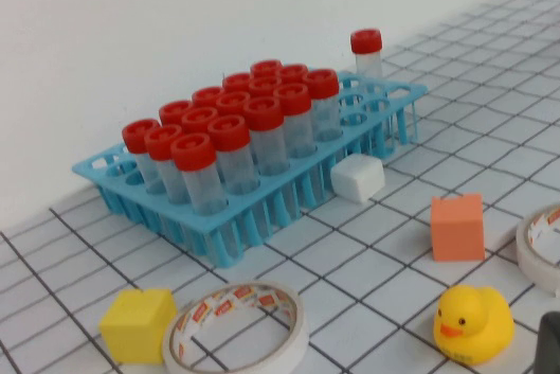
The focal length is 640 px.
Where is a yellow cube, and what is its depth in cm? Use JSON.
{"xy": [132, 325], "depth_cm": 40.9}
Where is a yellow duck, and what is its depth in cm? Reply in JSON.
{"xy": [473, 325], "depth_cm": 37.9}
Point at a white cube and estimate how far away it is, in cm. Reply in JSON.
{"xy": [358, 177], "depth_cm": 55.0}
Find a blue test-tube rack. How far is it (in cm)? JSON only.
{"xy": [373, 103], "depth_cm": 62.2}
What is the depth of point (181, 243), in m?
0.553
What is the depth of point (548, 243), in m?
0.490
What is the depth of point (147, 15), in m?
0.663
